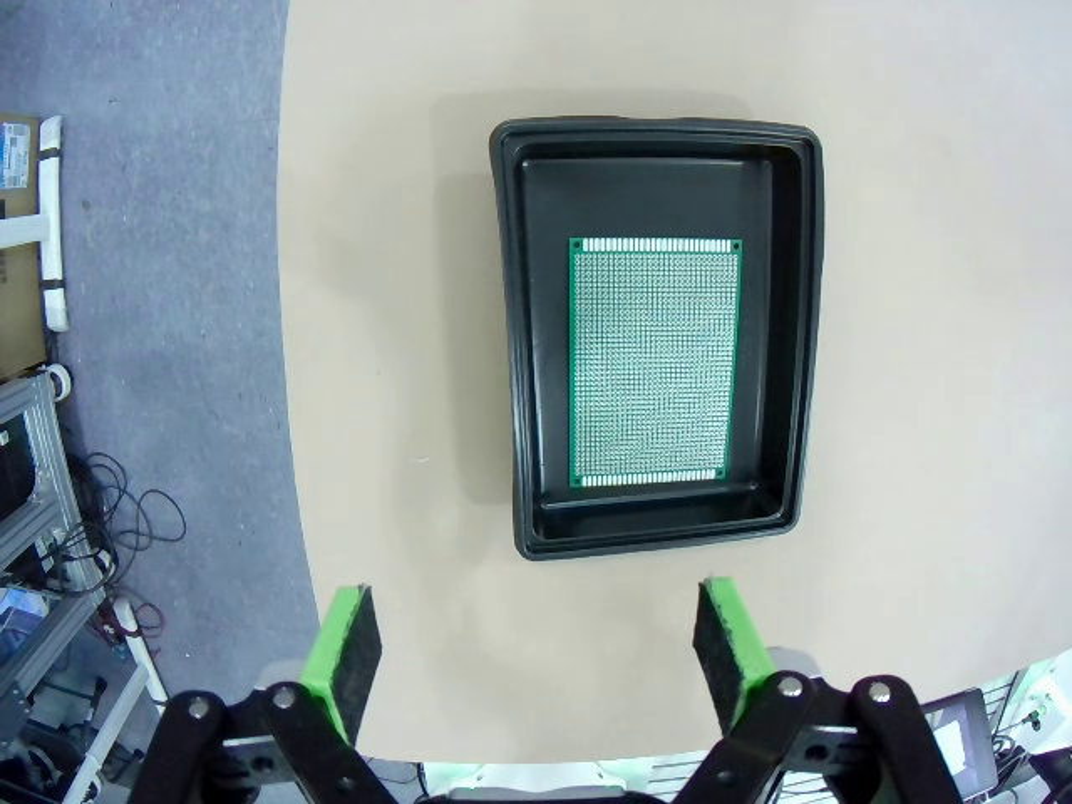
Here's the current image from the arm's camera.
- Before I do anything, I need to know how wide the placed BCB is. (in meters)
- 0.080 m.
